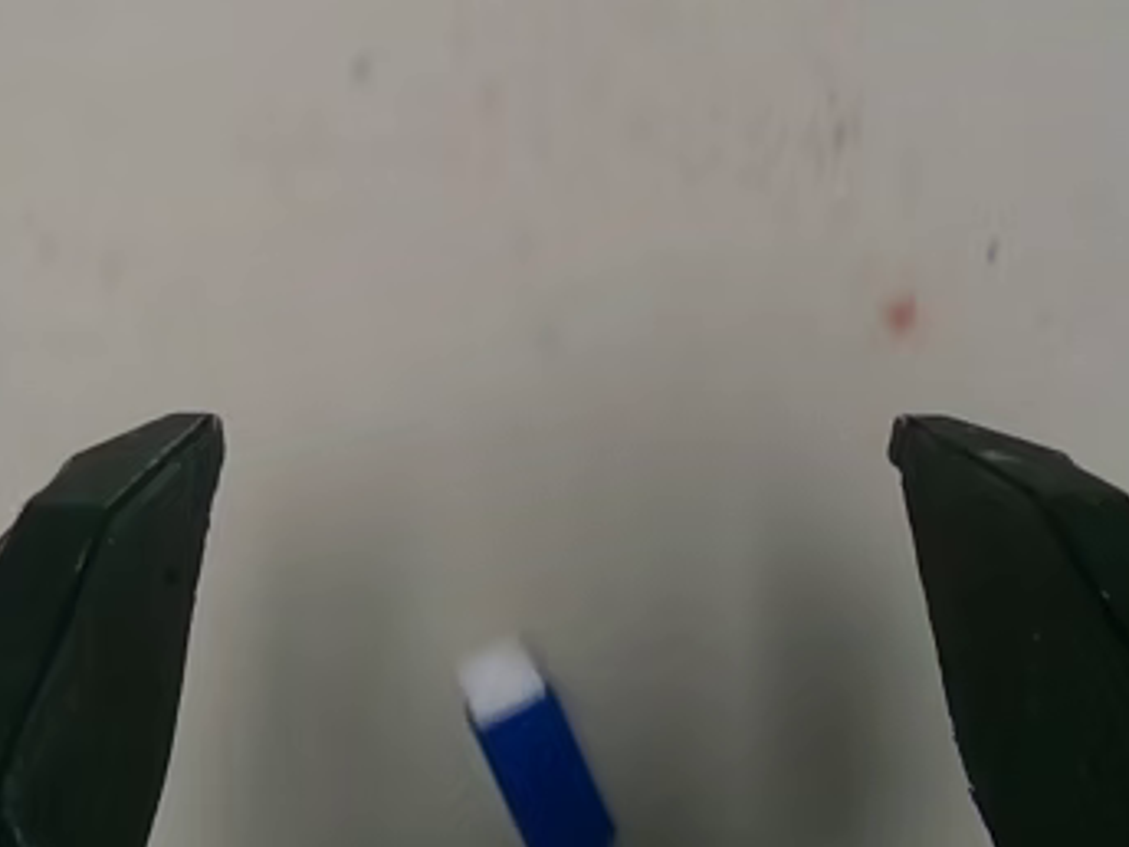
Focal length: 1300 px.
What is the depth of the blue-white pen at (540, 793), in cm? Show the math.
Actual span ≈ 1.4 cm
Endpoints: (506, 809), (593, 769)
Span in the image = √((593 − 506)² + (809 − 769)²) = 96 px
Depth = focal length × actual span / span in the image = 1300 × 1.4 / 96 = 19.0 cm
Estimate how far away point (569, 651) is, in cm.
19.0
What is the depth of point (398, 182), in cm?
18.8
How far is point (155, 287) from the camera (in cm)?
18.3
